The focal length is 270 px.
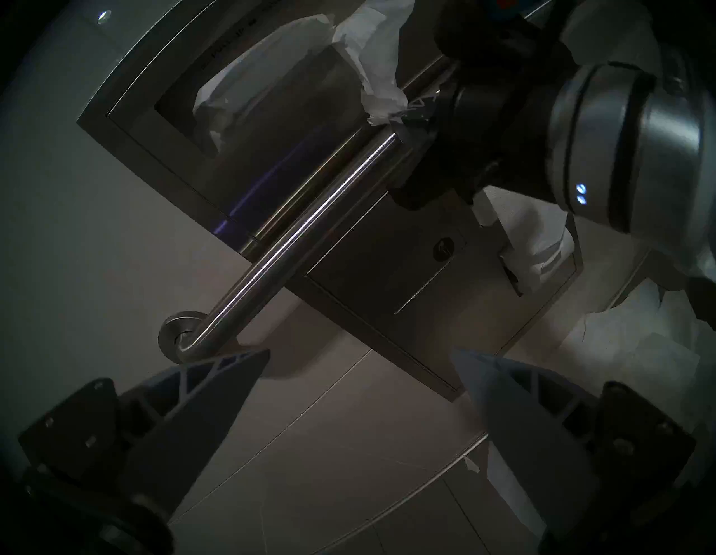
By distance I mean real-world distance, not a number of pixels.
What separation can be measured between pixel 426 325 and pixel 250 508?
0.599 m

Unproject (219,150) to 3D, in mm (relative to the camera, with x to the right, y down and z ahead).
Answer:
(-138, -128, 253)

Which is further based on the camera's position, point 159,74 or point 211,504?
point 211,504

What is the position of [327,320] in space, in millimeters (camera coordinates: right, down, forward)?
(-42, 60, 391)

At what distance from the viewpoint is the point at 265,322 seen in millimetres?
359

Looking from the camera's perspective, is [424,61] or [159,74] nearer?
[159,74]

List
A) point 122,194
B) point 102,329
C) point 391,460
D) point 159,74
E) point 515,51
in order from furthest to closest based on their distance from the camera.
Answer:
point 391,460, point 102,329, point 122,194, point 159,74, point 515,51

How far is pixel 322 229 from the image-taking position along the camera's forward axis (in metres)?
0.259

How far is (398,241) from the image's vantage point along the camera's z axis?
367 mm

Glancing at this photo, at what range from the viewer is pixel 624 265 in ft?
2.153

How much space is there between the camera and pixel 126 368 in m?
0.315

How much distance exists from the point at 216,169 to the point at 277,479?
59.9 centimetres

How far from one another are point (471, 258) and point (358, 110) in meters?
0.277

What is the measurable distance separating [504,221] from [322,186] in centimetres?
23.7

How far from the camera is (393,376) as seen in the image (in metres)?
0.496

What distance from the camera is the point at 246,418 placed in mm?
422

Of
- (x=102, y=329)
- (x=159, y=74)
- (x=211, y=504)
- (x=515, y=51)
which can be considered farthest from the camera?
(x=211, y=504)

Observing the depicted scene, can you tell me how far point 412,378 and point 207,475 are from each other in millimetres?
443

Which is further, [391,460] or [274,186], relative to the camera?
[391,460]

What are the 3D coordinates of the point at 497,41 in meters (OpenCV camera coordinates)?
(0.065, -0.111, 0.104)

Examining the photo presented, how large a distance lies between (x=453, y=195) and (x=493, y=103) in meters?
0.262

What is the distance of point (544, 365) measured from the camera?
2.248ft

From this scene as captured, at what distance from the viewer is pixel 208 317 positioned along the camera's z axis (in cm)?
27.2
